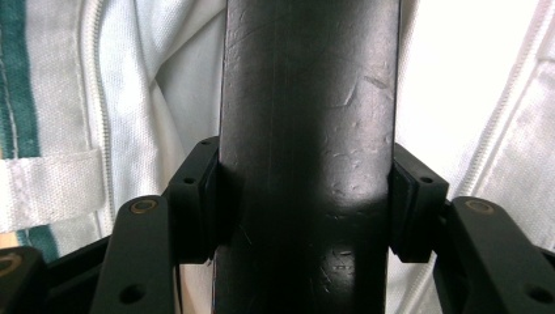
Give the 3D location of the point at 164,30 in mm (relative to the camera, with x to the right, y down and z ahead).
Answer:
(-50, -56, 126)

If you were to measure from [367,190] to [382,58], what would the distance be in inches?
1.52

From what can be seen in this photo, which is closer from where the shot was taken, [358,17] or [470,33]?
[358,17]

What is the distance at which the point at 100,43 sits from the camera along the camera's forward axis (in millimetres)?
112

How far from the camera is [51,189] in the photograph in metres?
0.10

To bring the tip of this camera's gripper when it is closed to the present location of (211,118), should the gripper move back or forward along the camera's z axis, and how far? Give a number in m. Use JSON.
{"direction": "forward", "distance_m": 0.049}

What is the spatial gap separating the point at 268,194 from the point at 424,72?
3.45 inches

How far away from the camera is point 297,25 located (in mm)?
82

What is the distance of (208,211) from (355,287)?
0.05m

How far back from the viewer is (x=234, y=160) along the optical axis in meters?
0.09

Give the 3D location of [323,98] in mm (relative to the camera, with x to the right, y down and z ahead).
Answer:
(13, -17, 82)

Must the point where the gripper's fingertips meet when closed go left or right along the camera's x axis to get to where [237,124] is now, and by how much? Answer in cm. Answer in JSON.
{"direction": "left", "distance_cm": 2.2}

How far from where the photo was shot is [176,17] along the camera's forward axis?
0.12 m

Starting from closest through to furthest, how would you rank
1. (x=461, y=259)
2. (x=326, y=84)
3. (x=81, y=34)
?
(x=461, y=259), (x=326, y=84), (x=81, y=34)

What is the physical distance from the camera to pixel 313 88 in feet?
0.27

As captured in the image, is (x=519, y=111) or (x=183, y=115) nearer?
(x=519, y=111)

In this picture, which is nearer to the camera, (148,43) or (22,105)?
(22,105)

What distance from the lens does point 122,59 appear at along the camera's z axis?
117 millimetres

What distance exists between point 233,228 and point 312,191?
0.03 m

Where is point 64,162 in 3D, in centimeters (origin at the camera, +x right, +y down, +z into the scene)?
(-7.6, 0.2, 10.1)

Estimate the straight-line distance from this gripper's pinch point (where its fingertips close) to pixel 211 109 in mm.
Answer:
73

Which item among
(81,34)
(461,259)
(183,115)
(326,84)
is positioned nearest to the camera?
(461,259)

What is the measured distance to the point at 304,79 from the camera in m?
0.08

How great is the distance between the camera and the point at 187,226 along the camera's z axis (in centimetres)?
7.5

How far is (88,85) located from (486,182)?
0.545 ft

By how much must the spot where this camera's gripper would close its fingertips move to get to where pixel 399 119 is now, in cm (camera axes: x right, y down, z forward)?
(4.4, -1.8, 1.3)

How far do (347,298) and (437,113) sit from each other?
86mm
